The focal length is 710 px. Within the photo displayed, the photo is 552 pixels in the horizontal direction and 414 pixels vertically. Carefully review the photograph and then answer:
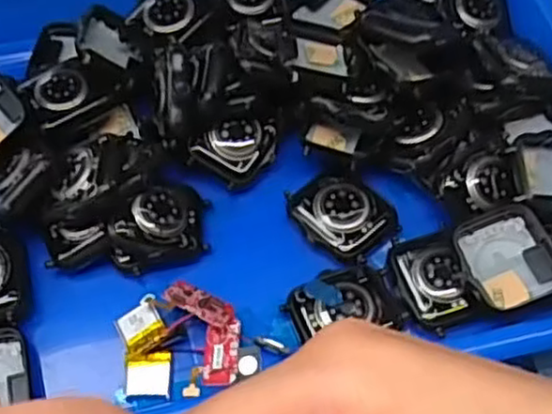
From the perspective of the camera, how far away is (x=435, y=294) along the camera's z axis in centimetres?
29.5

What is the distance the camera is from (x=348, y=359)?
0.138 m

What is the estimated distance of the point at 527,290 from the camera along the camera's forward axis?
293mm

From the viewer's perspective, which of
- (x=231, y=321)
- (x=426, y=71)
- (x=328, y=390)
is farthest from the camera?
(x=426, y=71)

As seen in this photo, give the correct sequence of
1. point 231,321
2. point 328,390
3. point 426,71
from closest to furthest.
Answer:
point 328,390
point 231,321
point 426,71

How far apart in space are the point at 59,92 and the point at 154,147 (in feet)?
0.181

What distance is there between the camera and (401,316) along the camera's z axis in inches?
11.58

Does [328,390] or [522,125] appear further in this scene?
[522,125]

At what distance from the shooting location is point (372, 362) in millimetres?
137

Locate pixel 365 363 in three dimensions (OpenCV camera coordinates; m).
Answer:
(0.017, 0.031, 0.136)

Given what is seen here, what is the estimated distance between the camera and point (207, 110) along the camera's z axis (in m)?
0.317

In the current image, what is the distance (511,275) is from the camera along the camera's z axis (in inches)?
11.70

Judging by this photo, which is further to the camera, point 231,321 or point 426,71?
point 426,71

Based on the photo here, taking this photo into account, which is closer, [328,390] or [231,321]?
[328,390]

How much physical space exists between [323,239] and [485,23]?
0.147 m

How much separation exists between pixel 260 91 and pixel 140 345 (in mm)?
127

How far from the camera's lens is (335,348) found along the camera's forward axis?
14.0 cm

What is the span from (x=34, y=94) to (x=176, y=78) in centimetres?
6.9

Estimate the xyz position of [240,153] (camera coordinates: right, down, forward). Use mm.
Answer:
(-16, -23, 324)

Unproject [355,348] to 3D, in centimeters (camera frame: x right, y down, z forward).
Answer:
(1.6, 2.8, 13.9)

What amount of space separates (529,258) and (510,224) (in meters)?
0.016

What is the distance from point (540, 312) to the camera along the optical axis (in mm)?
289

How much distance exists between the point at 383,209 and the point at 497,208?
47 millimetres
